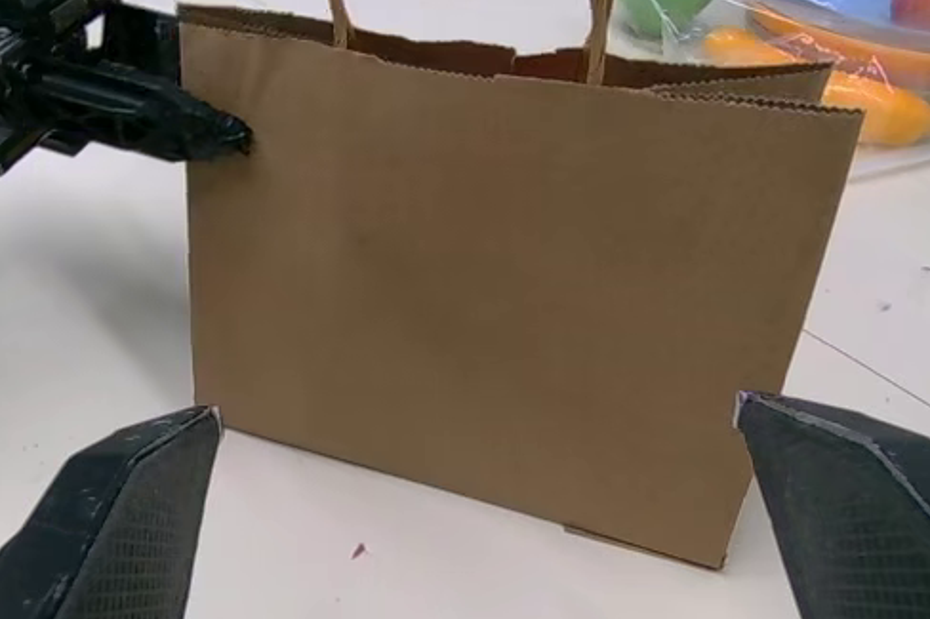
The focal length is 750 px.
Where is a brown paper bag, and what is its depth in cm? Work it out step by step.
Pixel: (498, 279)
Opposite edges: (248, 122), (811, 289)
Span in pixels = √((811 - 248)² + (289 - 122)²) = 587 px
Real span ≈ 16.7 cm
Distance = focal length × real span / span in pixels = 750 × 16.7 / 587 = 21.3 cm
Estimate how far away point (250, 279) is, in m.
0.253
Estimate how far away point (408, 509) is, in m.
0.273
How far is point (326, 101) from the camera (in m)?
0.218
